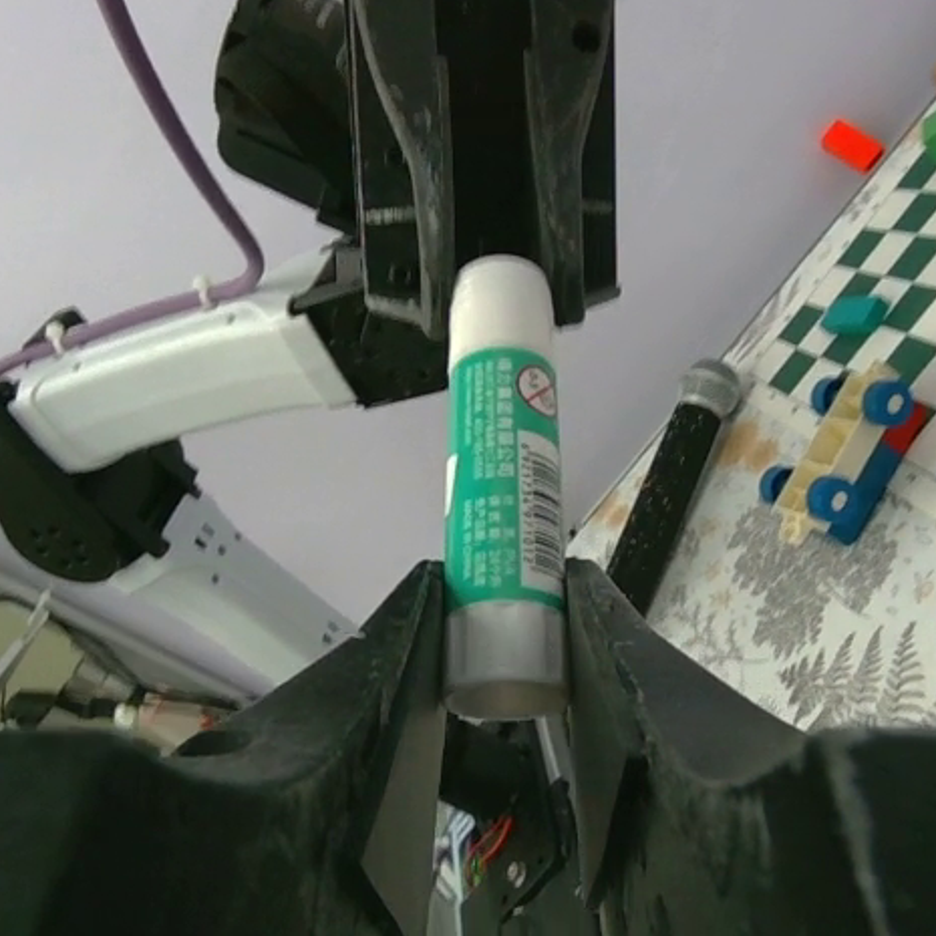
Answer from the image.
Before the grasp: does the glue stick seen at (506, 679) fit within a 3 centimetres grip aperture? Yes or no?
Yes.
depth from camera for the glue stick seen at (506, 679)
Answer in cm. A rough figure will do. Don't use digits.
Twelve centimetres.
